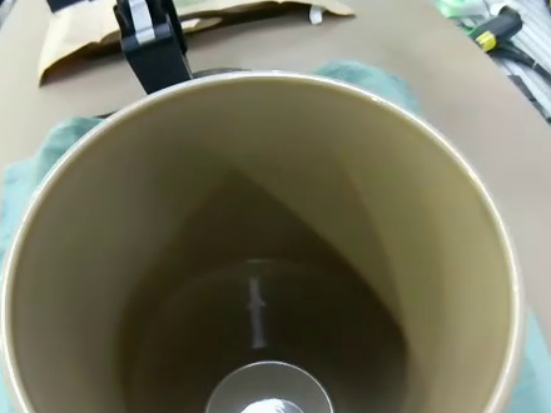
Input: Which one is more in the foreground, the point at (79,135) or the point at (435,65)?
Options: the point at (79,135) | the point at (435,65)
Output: the point at (79,135)
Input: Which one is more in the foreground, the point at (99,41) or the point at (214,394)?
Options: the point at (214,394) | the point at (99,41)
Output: the point at (214,394)
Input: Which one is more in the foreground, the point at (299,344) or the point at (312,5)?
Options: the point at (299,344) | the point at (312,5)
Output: the point at (299,344)
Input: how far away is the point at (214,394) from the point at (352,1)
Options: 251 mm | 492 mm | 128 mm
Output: 492 mm
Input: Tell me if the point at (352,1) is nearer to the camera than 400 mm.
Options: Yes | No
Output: No
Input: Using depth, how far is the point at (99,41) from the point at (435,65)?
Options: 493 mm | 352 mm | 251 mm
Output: 352 mm
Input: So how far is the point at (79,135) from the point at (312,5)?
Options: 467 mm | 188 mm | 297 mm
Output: 297 mm
